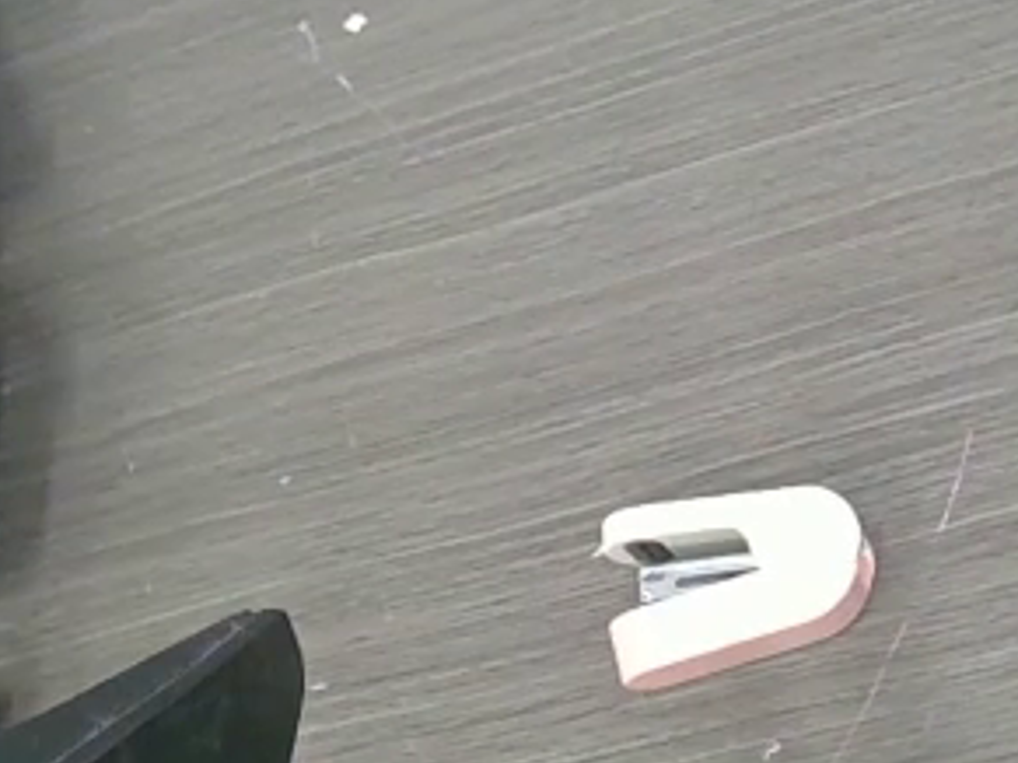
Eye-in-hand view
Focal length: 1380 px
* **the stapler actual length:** 2.3 inches
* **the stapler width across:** 1.6 inches
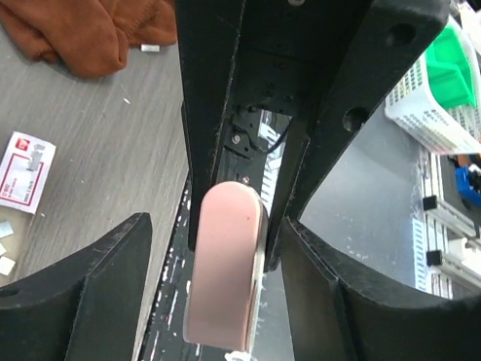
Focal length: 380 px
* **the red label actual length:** 2.6 inches
